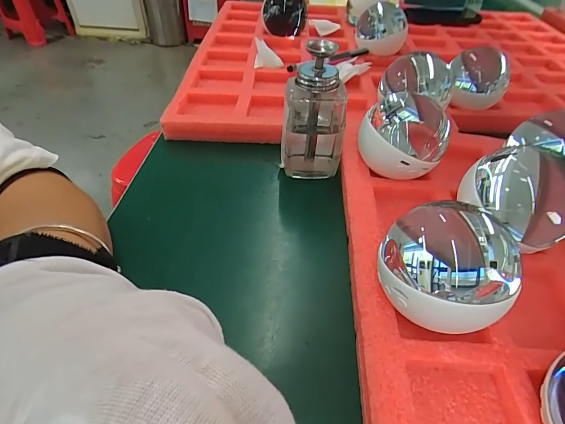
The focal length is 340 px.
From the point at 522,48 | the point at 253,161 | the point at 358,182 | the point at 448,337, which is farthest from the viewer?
the point at 522,48

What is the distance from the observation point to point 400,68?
1.252 feet

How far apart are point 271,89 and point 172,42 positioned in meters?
2.435

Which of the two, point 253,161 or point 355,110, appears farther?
point 355,110

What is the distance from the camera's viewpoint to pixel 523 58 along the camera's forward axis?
62.8 centimetres

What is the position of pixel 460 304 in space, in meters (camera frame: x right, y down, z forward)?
(0.092, 0.048, 0.178)

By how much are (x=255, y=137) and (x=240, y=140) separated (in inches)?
0.68

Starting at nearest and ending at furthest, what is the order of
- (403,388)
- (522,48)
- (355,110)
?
(403,388)
(355,110)
(522,48)

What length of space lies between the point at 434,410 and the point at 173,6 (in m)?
2.888

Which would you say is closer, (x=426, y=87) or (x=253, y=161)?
(x=426, y=87)

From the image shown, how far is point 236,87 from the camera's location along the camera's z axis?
461mm

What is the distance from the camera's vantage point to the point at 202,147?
0.396 meters

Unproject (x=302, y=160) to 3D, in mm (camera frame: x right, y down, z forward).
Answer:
(21, -54, 363)

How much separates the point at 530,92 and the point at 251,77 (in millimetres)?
397

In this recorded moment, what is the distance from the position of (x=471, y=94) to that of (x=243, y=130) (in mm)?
283

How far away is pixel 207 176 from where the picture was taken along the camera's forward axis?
0.413m

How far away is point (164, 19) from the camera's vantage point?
250.1 cm

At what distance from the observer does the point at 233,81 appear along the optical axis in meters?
0.475

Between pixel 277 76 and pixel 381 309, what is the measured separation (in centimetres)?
36.4

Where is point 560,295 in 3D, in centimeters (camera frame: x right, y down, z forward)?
(19.3, 5.8, 23.8)

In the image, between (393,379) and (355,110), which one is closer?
(393,379)

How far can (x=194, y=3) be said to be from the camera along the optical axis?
2401 millimetres

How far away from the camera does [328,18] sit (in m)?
0.669
